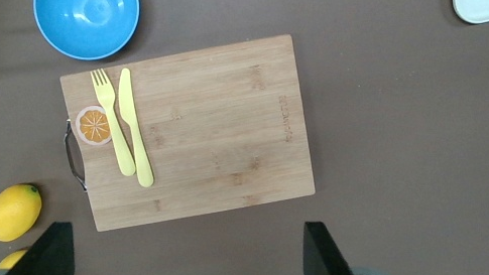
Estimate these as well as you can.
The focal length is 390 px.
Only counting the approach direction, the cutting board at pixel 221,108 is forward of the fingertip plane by 39.0 cm.
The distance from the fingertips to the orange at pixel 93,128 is 42.2 cm.
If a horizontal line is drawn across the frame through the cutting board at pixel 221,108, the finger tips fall below it.
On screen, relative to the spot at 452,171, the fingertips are lower.
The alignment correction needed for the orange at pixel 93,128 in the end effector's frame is 16.2 cm to the left and 3.7 cm down.
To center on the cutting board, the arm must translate right.
